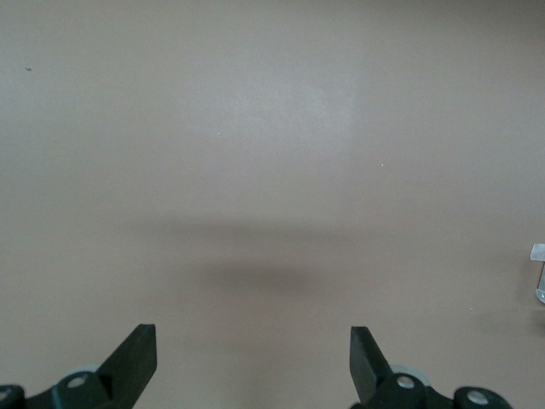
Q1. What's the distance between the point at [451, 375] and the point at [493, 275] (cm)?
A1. About 20.2 cm, straight-line.

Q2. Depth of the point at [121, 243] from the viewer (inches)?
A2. Close to 22.2 in.

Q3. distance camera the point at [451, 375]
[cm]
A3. Maybe 60.8 cm.

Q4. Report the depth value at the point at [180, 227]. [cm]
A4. The depth is 56.0 cm.

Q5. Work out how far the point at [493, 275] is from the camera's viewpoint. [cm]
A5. It's about 58.0 cm away.

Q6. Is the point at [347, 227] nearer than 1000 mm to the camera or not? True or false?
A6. true

